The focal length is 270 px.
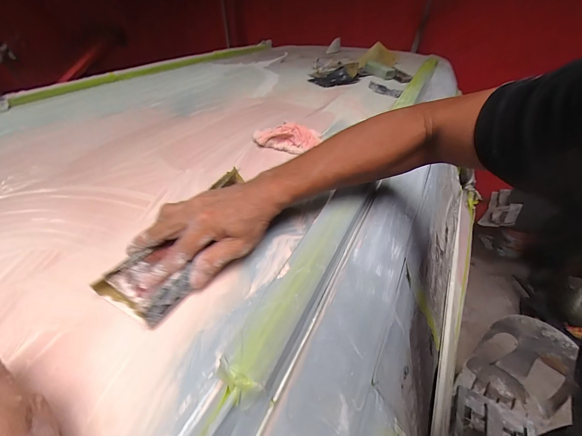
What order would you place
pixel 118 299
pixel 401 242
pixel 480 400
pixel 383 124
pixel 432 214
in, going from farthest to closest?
pixel 480 400 → pixel 432 214 → pixel 401 242 → pixel 383 124 → pixel 118 299

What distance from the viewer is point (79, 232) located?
1.150 ft

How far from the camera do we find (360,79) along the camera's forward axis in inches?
35.73

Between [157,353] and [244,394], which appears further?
[157,353]

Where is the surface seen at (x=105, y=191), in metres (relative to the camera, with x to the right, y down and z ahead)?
(-0.282, -0.040, 0.412)

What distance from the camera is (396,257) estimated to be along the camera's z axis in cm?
36.6

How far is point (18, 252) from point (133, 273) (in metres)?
0.164

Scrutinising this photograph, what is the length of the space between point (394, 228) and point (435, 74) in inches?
35.31

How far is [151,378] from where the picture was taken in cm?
23.9

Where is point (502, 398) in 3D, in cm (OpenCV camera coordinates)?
(109.1, 93.4, 139.9)

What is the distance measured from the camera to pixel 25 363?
23.7 cm

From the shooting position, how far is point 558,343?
4.211 feet

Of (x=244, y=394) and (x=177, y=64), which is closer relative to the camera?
(x=244, y=394)

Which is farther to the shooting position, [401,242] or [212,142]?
[212,142]

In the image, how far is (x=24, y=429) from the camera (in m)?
0.165

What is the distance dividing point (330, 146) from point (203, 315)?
0.783 feet

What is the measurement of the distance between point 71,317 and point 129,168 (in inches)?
11.00

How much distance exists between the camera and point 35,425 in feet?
0.563

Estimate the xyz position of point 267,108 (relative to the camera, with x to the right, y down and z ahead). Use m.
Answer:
(-0.060, -0.278, 0.691)

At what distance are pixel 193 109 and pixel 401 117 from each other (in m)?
0.525

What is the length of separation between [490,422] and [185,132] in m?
1.489

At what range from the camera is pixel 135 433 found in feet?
0.692

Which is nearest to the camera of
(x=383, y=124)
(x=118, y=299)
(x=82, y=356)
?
(x=82, y=356)
